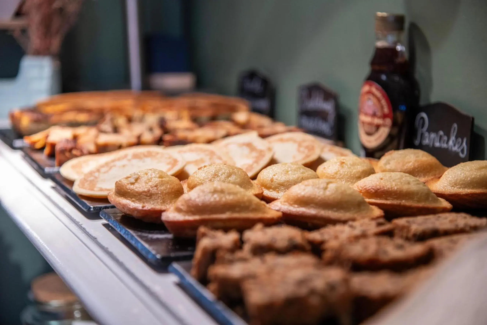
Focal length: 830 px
Q: Is the width of the chalkboard sign @ [443, 133] above 0.2 m?
A: nope
Q: What would you say the width of the syrup bottle @ [387, 91] is (metres)?
A: 0.069
Q: What's the real length of the golden brown muffin @ [217, 210], longest dimension (metres)?
A: 0.105
Q: what length is the bottle cap @ [389, 22]
In metres, please.
A: 0.033
Q: The syrup bottle @ [387, 91] — how long is it (metres)?
A: 0.174
Q: From end to end, how long is the red label on bottle @ [374, 115] (metres)?
A: 0.081
